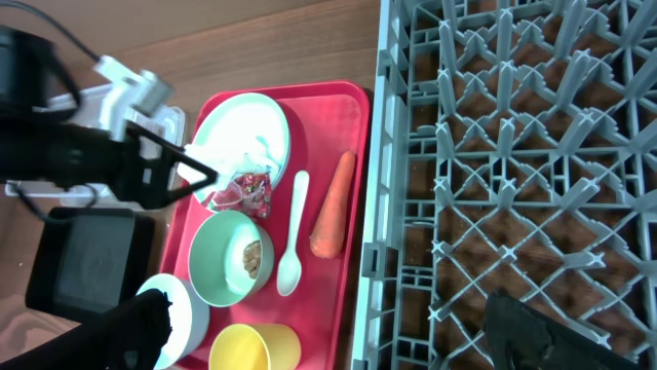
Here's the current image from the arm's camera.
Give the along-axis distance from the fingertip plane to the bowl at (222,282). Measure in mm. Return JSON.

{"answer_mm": 281}

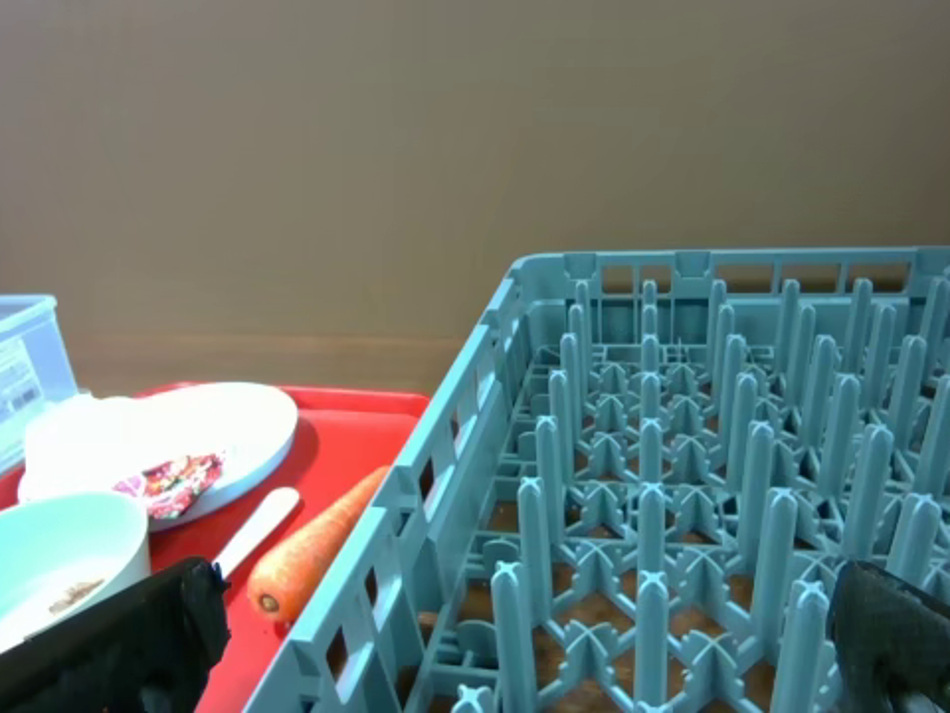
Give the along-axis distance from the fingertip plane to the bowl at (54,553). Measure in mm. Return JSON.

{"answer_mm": 207}

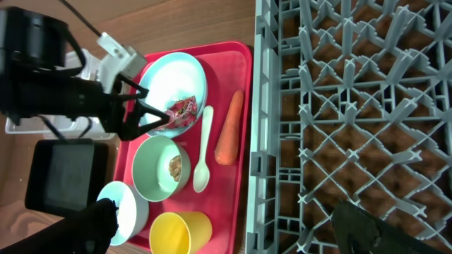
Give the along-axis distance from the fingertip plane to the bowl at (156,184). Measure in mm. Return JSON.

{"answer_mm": 289}

